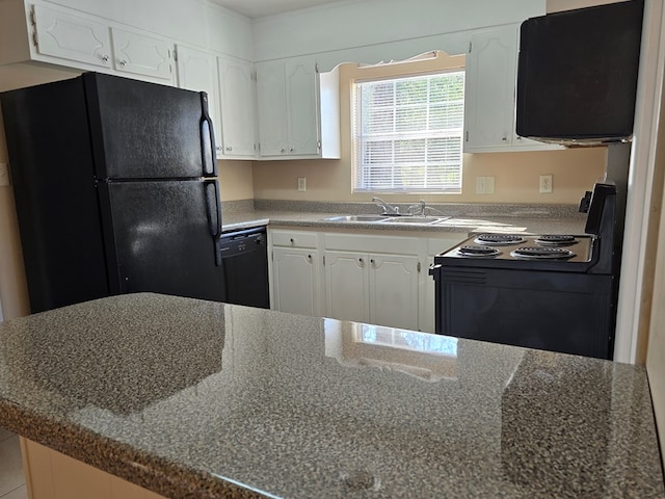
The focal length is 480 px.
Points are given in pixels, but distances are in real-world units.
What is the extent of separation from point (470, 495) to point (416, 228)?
2.59 m

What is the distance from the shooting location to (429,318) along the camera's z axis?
303 cm

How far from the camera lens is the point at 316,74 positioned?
11.6 feet

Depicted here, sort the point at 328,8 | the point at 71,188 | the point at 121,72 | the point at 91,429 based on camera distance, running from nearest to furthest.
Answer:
the point at 91,429
the point at 71,188
the point at 121,72
the point at 328,8

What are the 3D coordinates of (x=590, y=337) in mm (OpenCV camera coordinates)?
(944, 321, 1760)

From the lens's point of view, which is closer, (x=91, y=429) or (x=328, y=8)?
(x=91, y=429)

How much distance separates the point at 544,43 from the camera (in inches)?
63.9

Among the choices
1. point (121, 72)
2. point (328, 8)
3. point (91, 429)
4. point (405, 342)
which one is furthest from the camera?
point (328, 8)

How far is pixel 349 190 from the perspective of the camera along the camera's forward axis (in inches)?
154

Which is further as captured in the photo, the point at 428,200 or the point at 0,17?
the point at 428,200

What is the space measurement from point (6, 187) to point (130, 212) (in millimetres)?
843

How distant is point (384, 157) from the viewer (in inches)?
150

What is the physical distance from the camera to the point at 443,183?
358cm

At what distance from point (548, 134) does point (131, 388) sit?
156 cm

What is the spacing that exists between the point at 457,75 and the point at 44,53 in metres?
2.55

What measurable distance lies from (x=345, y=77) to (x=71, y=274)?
246 cm

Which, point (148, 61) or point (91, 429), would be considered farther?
point (148, 61)

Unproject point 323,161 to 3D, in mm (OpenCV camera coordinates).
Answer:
(-73, -724, 3971)

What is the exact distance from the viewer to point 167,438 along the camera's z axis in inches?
21.7

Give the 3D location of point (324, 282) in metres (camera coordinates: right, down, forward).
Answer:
(-0.05, 0.23, 3.38)

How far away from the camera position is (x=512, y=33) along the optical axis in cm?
289

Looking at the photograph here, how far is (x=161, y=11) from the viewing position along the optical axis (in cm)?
304

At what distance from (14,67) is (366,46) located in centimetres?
213
